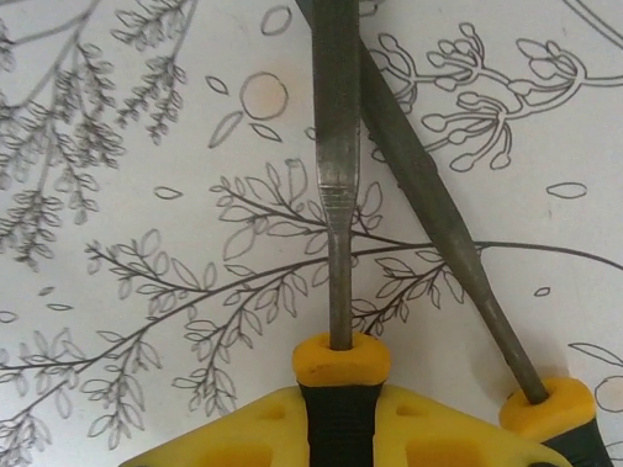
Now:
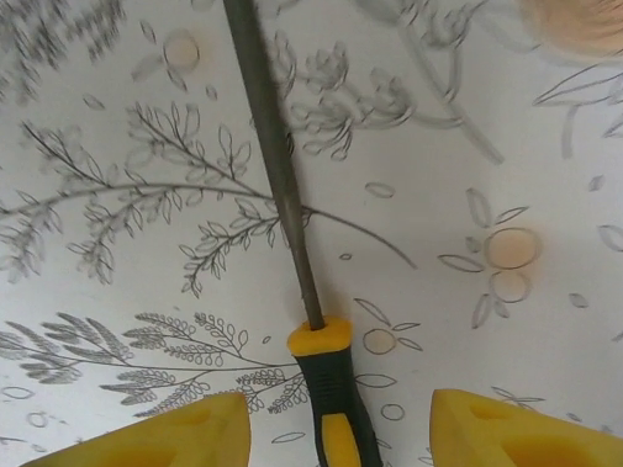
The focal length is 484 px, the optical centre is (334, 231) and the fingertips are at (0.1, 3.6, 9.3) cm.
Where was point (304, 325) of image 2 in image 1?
[512, 400]
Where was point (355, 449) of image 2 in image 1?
out of view
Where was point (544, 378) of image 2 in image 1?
out of view
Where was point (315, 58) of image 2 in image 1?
[437, 51]
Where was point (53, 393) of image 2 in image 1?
out of view
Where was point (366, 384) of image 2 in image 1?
[616, 458]
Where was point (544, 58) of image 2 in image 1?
out of view
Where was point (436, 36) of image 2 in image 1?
out of view
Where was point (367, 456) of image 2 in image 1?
out of view
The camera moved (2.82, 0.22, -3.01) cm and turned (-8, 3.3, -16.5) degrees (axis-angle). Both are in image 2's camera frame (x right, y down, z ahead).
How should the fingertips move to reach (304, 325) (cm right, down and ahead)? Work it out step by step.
Same point in image 1: (512, 400)
Lens distortion: small
Corrected for the turn = (512, 400) rotated by (8, -3.3, 16.5) degrees = (432, 363)
Parallax in x = 432 - 304 = 128 px
Pixels from centre = 432 - 334 = 98 px
Depth = (focal length * move right - pixels from centre * move ahead) / parallax = (484 * 2.82 - 98 * (-3.01)) / 128 = (1364.88 - (-294.98)) / 128 = 1659.86 / 128 = 13.0 cm
Right of the camera = (x - centre x) * depth / focal length = (304 - 334) * 13.0 / 484 = -0.8 cm
Down from the camera = (y - centre y) * depth / focal length = (325 - 231) * 13.0 / 484 = 2.5 cm
From the fingertips = (right, down, depth) - fingertips = (-0.8, 2.5, 13.0) - (0.1, 3.6, 9.3) = (-0.9, -1.1, 3.7) cm
Would the fingertips close on that exact spot? no
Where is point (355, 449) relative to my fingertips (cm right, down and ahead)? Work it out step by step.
Same point in image 1: out of view, so can't triangulate
Depth ≈ 12.5 cm
Right of the camera = (x - centre x) * depth / focal length = (355 - 334) * 12.5 / 484 = 0.5 cm
Down from the camera = (y - centre y) * depth / focal length = (449 - 231) * 12.5 / 484 = 5.6 cm
From the fingertips = (right, down, depth) - fingertips = (0.5, 5.6, 12.5) - (0.1, 3.6, 9.3) = (0.4, 2.0, 3.2) cm
Would the fingertips close on that exact spot? no
